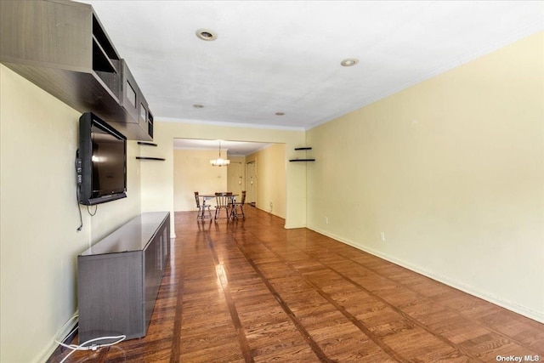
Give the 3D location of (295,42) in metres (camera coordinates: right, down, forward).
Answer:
(0.22, -1.30, 2.30)

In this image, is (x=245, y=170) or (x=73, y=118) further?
(x=245, y=170)

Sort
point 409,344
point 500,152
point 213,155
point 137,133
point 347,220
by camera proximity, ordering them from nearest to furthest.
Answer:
point 409,344 < point 500,152 < point 137,133 < point 347,220 < point 213,155

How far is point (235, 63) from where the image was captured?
8.88 feet

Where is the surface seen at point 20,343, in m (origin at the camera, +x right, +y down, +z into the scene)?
(-1.49, 0.96, 1.45)

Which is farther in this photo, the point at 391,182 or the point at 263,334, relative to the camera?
the point at 391,182

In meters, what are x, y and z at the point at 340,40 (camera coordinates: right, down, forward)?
(0.63, -1.30, 2.26)

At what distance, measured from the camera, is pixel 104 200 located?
93.8 inches

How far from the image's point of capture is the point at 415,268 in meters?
3.25

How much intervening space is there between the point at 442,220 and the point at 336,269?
143cm

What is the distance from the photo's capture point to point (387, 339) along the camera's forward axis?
1.90 metres

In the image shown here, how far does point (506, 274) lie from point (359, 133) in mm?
2679

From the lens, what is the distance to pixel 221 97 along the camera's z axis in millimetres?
3814

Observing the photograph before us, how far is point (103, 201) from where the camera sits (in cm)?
236

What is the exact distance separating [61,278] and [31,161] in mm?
938

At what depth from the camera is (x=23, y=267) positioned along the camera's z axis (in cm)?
150

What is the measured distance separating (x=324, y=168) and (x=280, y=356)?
13.6 ft

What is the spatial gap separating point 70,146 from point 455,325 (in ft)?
11.7

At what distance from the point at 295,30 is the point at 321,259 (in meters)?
3.04

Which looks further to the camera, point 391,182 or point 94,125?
point 391,182

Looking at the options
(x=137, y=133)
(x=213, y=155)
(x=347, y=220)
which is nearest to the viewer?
(x=137, y=133)

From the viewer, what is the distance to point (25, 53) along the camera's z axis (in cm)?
125

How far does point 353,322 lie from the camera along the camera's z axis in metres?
2.12
